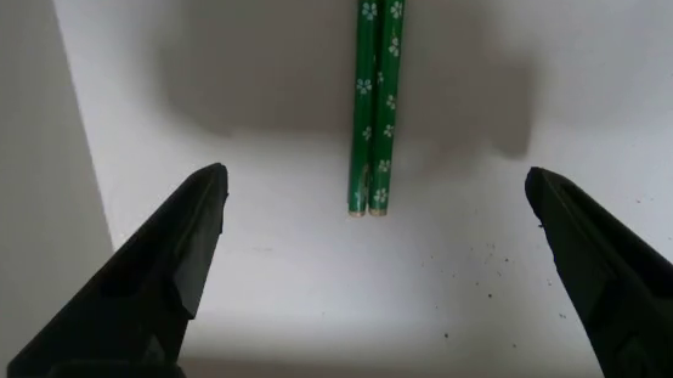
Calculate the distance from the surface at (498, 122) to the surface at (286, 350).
0.142 meters

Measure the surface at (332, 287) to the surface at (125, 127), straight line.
0.108 meters

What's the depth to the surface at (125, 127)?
0.157 meters

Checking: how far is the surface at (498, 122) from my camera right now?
0.148 meters

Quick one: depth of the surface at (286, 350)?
0.193 meters

